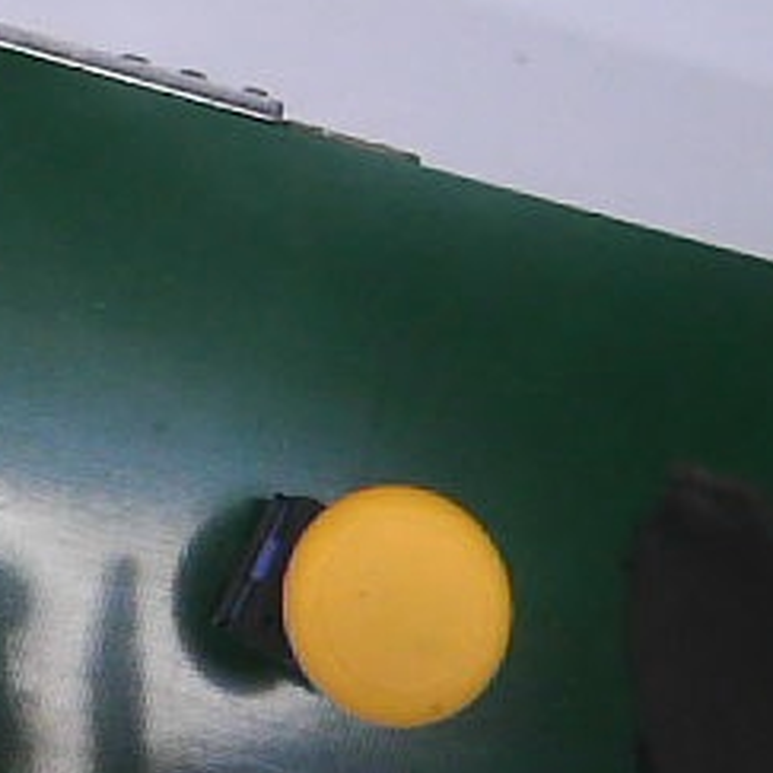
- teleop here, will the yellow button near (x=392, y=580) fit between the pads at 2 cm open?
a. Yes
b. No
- b. No
